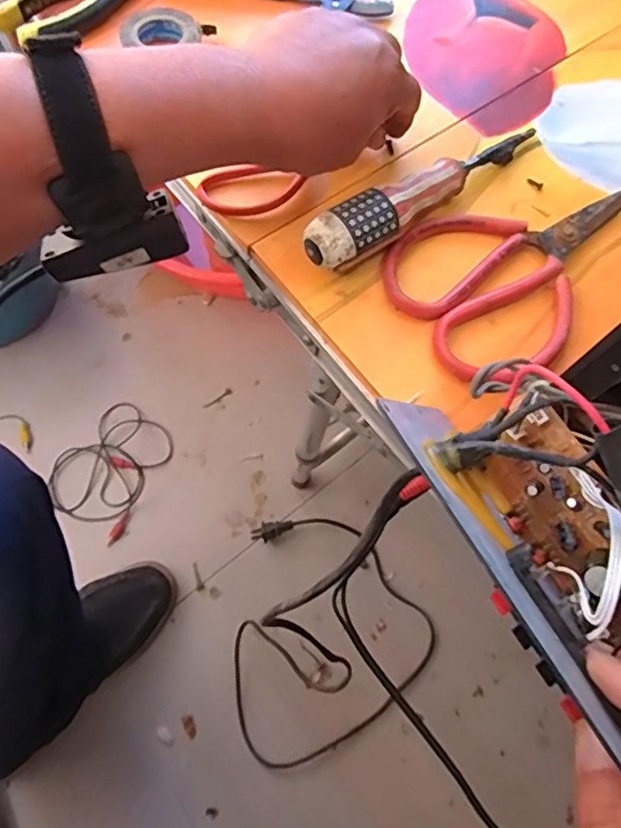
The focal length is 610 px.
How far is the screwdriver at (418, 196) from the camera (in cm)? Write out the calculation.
Edges: (305, 253), (535, 132)
Physical span across the line of sight: about 15.8 cm
Apparent span = sqrt((535 - 305)^2 + (253 - 132)^2) = 260 px
Depth = focal length * physical span / apparent span = 610 * 15.8 / 260 = 37.1 cm
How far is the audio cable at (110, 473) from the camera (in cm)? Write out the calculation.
Edges: (144, 411), (71, 519)
Physical span across the line of sight: about 18.0 cm
Apparent span = sqrt((144 - 71)^2 + (519 - 411)^2) = 130 px
Depth = focal length * physical span / apparent span = 610 * 18.0 / 130 = 84.5 cm
